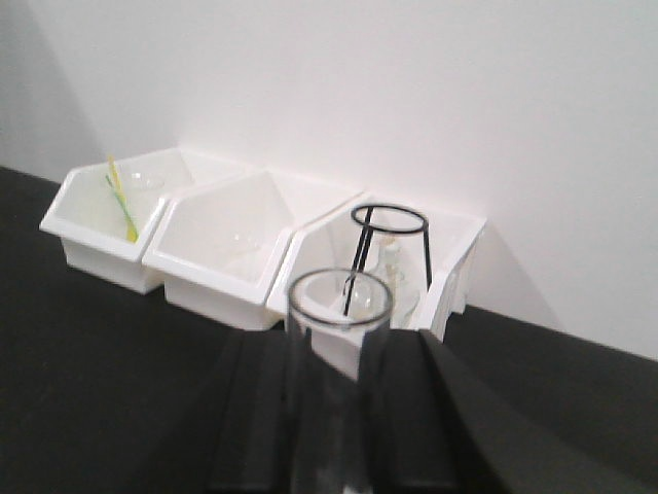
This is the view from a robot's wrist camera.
How much depth separates the surface at (x=359, y=345) from the surface at (x=223, y=244)?
54.4cm
Tell me if the surface at (x=57, y=240) is farther away than the surface at (x=100, y=145). Write 1 for yes and 0 for no.
0
In terms of depth, which comes first from the camera: the surface at (x=176, y=138) or the surface at (x=462, y=361)?
the surface at (x=462, y=361)
Is the surface at (x=499, y=479) more than 16cm from where the picture was taken? Write 1 for yes and 0 for no.
0
I'm wondering how far the surface at (x=359, y=345) is from the surface at (x=499, y=479).
4.0cm
